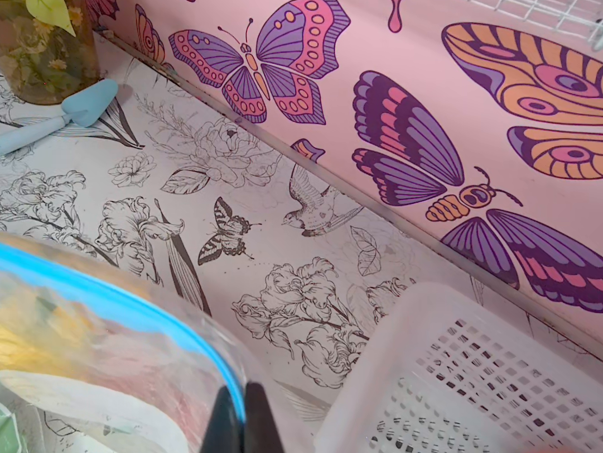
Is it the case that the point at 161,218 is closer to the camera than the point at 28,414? no
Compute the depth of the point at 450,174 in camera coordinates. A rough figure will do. 48 cm
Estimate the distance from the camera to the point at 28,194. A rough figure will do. 44 cm
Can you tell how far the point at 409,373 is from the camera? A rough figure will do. 42 cm
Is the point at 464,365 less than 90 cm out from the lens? yes
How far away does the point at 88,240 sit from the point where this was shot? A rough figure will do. 42 cm
